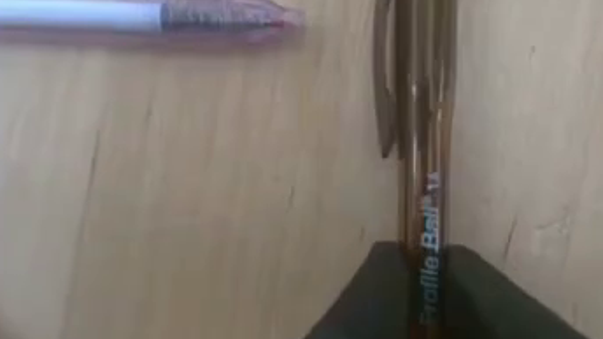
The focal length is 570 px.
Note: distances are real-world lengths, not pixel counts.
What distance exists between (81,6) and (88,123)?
0.058 ft

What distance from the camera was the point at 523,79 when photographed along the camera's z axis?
85 millimetres

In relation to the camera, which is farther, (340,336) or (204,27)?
(204,27)

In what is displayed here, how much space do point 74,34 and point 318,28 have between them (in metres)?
0.038

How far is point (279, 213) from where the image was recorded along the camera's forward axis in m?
0.090

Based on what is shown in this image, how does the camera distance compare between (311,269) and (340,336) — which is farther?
(311,269)

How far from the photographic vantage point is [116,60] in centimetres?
9.2

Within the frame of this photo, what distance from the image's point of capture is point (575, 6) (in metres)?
0.084

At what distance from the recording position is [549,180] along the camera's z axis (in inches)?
3.34

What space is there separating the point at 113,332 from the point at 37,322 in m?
0.012

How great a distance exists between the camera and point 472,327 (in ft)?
0.255

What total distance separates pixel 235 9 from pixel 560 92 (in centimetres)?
5.1

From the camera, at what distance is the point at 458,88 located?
0.086 m

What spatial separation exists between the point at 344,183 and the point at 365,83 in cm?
1.6

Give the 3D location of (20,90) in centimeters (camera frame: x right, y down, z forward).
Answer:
(-4.3, -1.2, 9.4)

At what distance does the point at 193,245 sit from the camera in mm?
92

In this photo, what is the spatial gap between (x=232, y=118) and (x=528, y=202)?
0.157 ft

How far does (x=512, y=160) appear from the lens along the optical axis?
8.5cm

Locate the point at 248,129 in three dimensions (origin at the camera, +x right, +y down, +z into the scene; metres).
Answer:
(-0.008, -0.006, 0.090)

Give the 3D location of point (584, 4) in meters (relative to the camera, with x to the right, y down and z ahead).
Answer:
(0.043, -0.025, 0.084)
